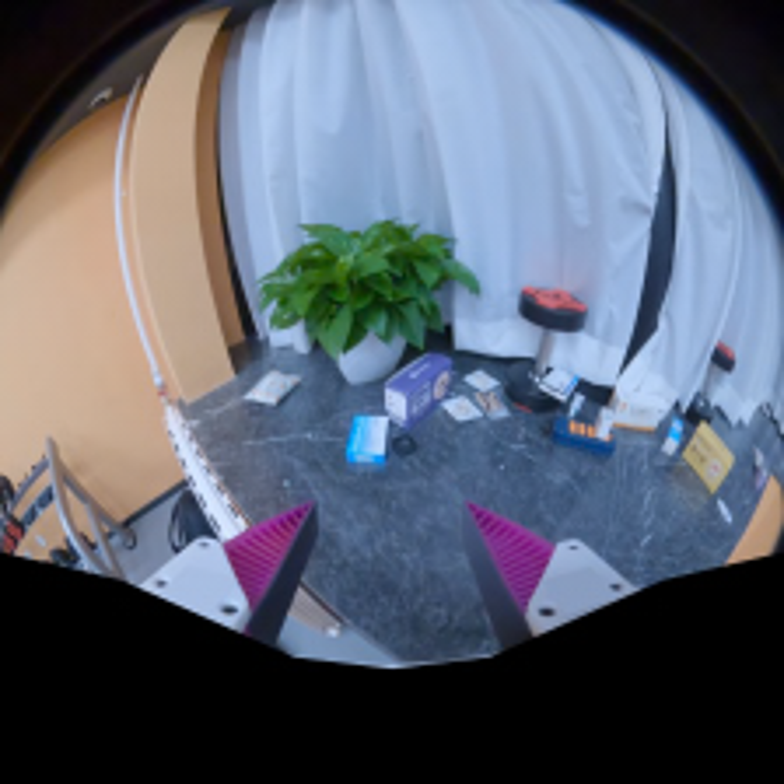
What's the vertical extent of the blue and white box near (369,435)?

Approximately 27 millimeters.

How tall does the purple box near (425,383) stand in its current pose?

Approximately 97 millimeters.

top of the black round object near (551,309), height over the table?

Approximately 266 millimeters.

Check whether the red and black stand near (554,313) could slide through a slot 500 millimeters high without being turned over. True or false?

True.

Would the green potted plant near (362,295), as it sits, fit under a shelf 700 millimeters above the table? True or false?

True.

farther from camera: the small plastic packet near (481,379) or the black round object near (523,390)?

The small plastic packet.

